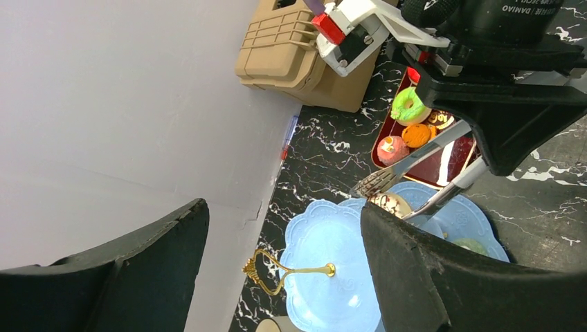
Input: With pixel columns counted from the left edge, is the donut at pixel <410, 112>'s column minus the centre column negative or positive?
Output: positive
Input: To push the tray at pixel <435, 172> out of the shot without it ever being centred, should the camera turn left or right?
Output: left
Input: Were the donut exchanged with an item placed at the very middle of the picture, in which direction, right or left, would the item be carried?
Output: right
